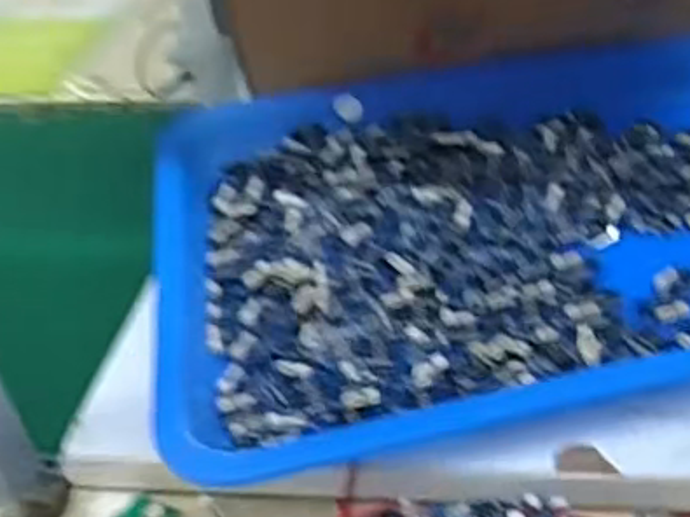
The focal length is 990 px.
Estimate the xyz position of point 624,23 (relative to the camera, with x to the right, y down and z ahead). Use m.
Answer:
(0.216, -0.180, 0.744)

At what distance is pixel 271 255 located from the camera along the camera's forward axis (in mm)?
616

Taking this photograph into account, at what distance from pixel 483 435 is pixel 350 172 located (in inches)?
9.40

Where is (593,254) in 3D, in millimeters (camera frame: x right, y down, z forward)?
(152, -3, 589)

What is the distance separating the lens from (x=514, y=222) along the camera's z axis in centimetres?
61.9

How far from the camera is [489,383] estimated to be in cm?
50.2

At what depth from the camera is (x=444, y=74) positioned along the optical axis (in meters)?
0.774

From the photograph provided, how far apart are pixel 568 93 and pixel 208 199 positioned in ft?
0.924

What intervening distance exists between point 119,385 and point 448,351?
18.7 cm

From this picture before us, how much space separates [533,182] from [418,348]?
0.559 feet

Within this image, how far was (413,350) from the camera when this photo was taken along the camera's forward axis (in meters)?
0.537

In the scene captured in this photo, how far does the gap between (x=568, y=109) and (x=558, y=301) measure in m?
0.228

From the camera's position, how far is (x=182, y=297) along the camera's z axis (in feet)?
1.888

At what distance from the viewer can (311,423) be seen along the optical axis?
513mm

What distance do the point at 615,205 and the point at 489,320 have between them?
0.134 meters

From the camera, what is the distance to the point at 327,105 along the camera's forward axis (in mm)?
718

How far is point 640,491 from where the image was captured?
0.467m

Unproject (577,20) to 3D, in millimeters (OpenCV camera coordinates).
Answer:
(181, -184, 753)
